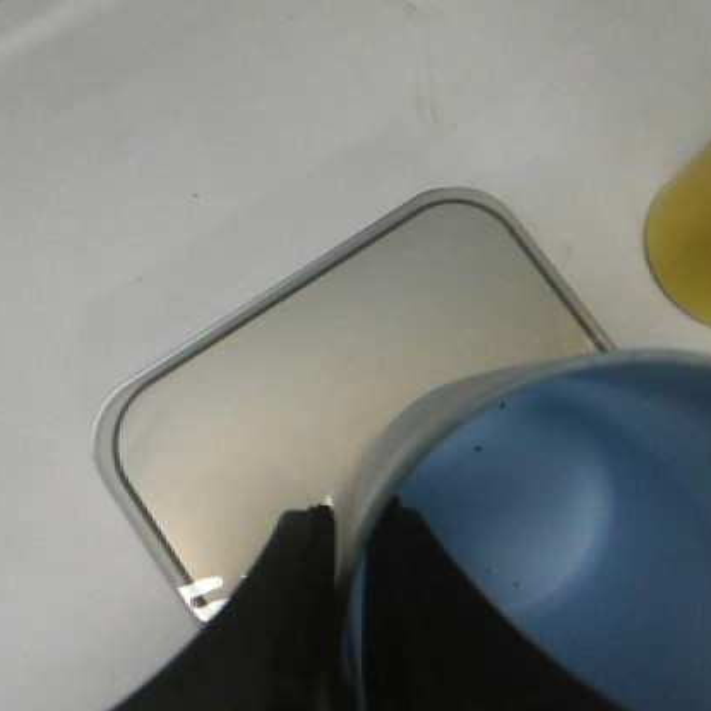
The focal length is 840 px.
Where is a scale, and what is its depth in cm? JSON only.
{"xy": [314, 369], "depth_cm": 23.4}
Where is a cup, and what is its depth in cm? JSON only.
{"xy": [639, 549], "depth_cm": 16.9}
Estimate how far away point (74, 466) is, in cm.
26.4
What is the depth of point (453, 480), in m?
0.181
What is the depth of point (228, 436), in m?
0.230
